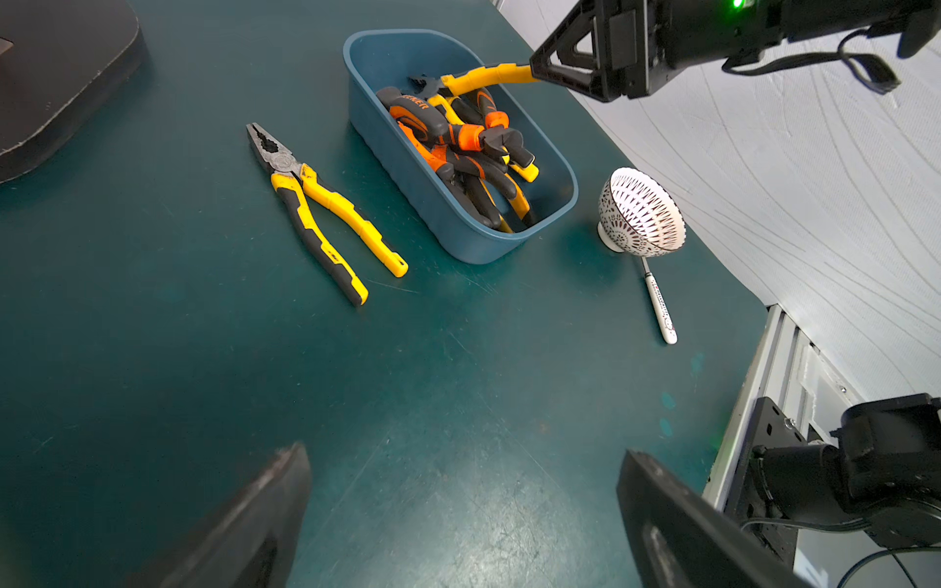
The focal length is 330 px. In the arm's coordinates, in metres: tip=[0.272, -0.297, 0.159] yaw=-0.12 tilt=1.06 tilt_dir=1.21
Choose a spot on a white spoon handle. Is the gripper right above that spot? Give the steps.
White spoon handle: pixel (660, 310)
Going straight down, the gripper lands at: (374, 485)
Offset right in the image ≈ 0.306 m
Offset up in the image ≈ 0.169 m
Image right, in the arm's axes = (cos(yaw), sin(yaw)) = (cos(-0.12), sin(-0.12)) = (0.993, -0.120)
Image up, in the arm's axes = (-sin(yaw), cos(yaw)) = (0.120, 0.993)
Move = offset right · image right + offset up · image up = 0.306 · (0.993, -0.120) + 0.169 · (0.120, 0.993) = (0.324, 0.131) m
New position = tip + move = (0.272, -0.297) + (0.324, 0.131) = (0.596, -0.166) m
Distance to move = √(0.324² + 0.131²) = 0.349 m
Lined up (within 0.02 m)? 0.349 ≥ 0.02, so no
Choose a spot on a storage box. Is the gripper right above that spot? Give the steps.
Storage box: pixel (402, 173)
Going straight down, the gripper lands at: (374, 485)
Offset right in the image ≈ -0.012 m (as if seen from straight overhead; perspective puts the point's pixel right of the landing spot)
Offset up in the image ≈ 0.231 m
Image right, in the arm's axes = (cos(yaw), sin(yaw)) = (cos(-0.12), sin(-0.12)) = (0.993, -0.120)
Image up, in the arm's axes = (-sin(yaw), cos(yaw)) = (0.120, 0.993)
Move = offset right · image right + offset up · image up = -0.012 · (0.993, -0.120) + 0.231 · (0.120, 0.993) = (0.016, 0.231) m
New position = tip + move = (0.272, -0.297) + (0.016, 0.231) = (0.288, -0.066) m
Distance to move = √(0.016² + 0.231²) = 0.232 m
Lined up (within 0.02 m)? 0.232 ≥ 0.02, so no
